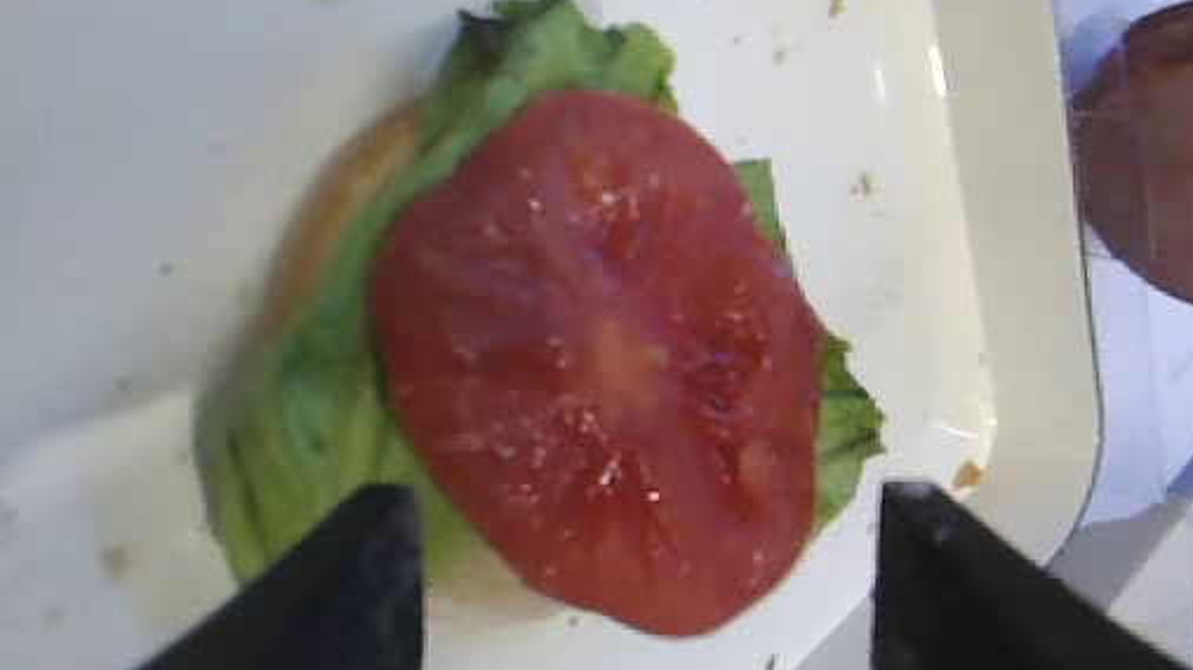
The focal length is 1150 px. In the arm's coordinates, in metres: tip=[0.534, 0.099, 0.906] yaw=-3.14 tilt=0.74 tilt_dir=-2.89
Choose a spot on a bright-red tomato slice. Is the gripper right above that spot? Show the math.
Bright-red tomato slice: at (601, 339)
Where the gripper would land: (410, 449)
Error right in the image ≈ 0.026 m
Error up in the image ≈ 0.013 m
Image right, in the arm's axes = (cos(yaw), sin(yaw)) = (cos(-3.14), sin(-3.14)) = (-1.000, -0.002)
Image up, in the arm's axes = (-sin(yaw), cos(yaw)) = (0.002, -1.000)
Move = error right * image right + error up * image up = 0.026 * (-1.000, -0.002) + 0.013 * (0.002, -1.000) = (-0.026, -0.013) m
New position = tip + move = (0.534, 0.099) + (-0.026, -0.013) = (0.508, 0.086) m
Distance to move = sqrt((-0.026)^2 + (-0.013)^2) = 0.029 m
Lined up (within 0.02 m)? 0.029 >= 0.02, so no
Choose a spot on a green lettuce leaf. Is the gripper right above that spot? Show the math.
Green lettuce leaf: at (297, 433)
Where the gripper would land: (410, 449)
Error right in the image ≈ -0.012 m
Error up in the image ≈ 0.003 m
Image right, in the arm's axes = (cos(yaw), sin(yaw)) = (cos(-3.14), sin(-3.14)) = (-1.000, -0.002)
Image up, in the arm's axes = (-sin(yaw), cos(yaw)) = (0.002, -1.000)
Move = error right * image right + error up * image up = -0.012 * (-1.000, -0.002) + 0.003 * (0.002, -1.000) = (0.012, -0.003) m
New position = tip + move = (0.534, 0.099) + (0.012, -0.003) = (0.546, 0.096) m
Distance to move = sqrt(0.012^2 + (-0.003)^2) = 0.012 m
Lined up (within 0.02 m)? 0.012 < 0.02, so yes
